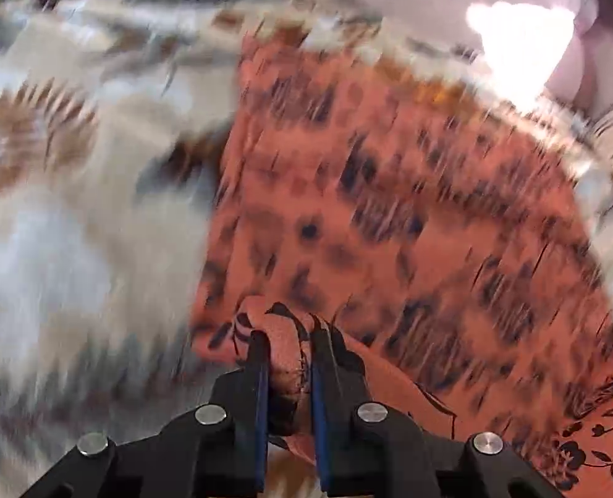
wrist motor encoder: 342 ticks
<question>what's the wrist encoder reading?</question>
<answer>342 ticks</answer>
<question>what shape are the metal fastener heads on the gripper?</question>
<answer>round</answer>
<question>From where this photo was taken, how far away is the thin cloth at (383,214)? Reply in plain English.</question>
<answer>Estimated at 29.9 cm.</answer>
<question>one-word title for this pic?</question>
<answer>Fabric</answer>
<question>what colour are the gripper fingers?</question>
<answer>black</answer>
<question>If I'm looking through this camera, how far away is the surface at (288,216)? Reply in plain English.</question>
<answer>27.0 cm from the camera.</answer>
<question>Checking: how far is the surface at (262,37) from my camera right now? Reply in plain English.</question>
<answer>Its depth is about 40.9 cm.</answer>
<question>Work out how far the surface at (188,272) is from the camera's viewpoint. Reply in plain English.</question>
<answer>Roughly 22.9 cm.</answer>
